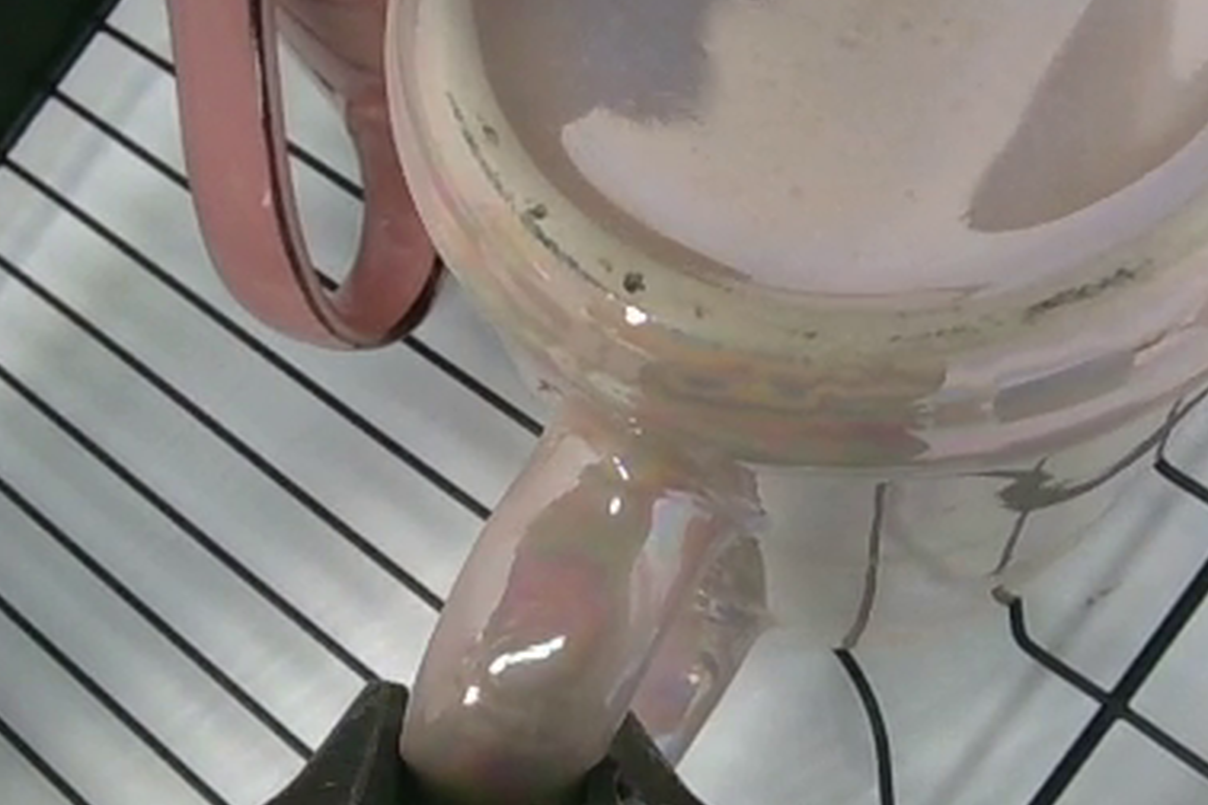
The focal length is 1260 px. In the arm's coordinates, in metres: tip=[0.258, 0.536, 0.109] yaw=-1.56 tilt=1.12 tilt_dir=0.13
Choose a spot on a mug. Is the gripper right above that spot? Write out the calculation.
Mug: pixel (874, 138)
Spot straight below the gripper: (598, 749)
Offset right in the picture ~ 0.043 m
Offset up in the picture ~ 0.036 m
Picture right, in the arm's axes = (cos(yaw), sin(yaw)) = (cos(-1.56), sin(-1.56)) = (0.011, -1.000)
Picture up, in the arm's axes = (-sin(yaw), cos(yaw)) = (1.000, 0.011)
Move = offset right * picture right + offset up * picture up = 0.043 * (0.011, -1.000) + 0.036 * (1.000, 0.011) = (0.036, -0.043) m
Goal = tip + move = (0.258, 0.536) + (0.036, -0.043) = (0.294, 0.493) m
Distance to move = sqrt(0.036**2 + (-0.043)**2) = 0.056 m
Lined up (within 0.02 m)? 0.056 >= 0.02, so no
